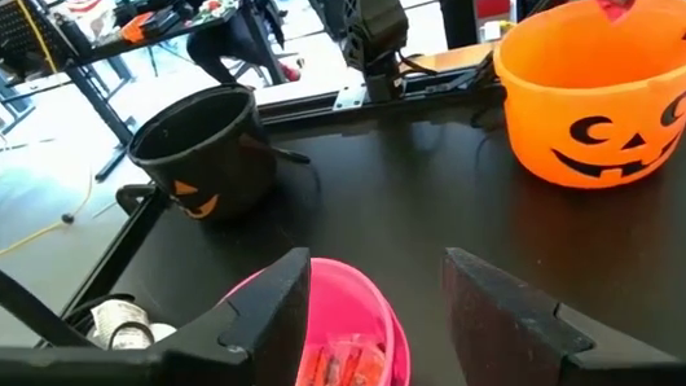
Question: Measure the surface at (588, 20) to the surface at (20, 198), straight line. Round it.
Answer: Roughly 368 centimeters in a straight line.

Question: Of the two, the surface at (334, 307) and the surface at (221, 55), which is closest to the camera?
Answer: The surface at (334, 307) sits closer.

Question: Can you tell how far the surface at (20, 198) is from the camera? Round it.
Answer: Looks like 298 centimeters.

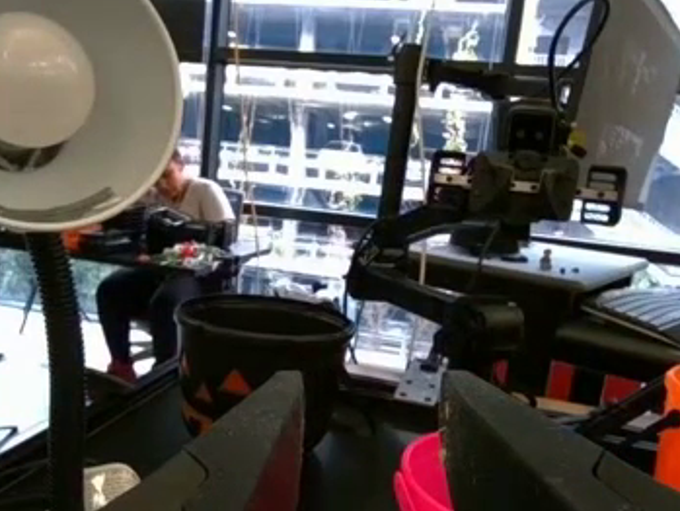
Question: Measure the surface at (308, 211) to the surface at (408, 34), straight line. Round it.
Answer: Roughly 109 centimeters in a straight line.

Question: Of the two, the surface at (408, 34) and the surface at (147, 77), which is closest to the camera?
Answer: The surface at (147, 77) sits closer.

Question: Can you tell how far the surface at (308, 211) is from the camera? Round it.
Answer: Looks like 366 centimeters.

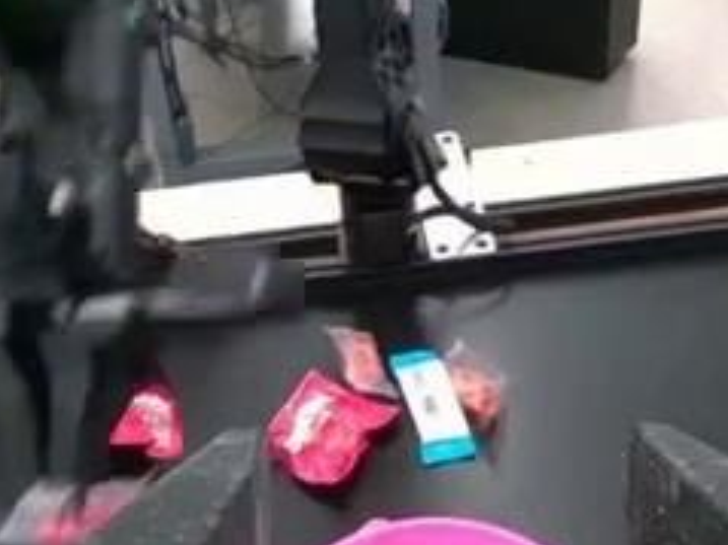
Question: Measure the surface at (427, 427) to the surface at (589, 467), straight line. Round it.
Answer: Roughly 10 centimeters in a straight line.

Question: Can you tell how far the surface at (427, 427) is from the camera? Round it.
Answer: Looks like 62 centimeters.

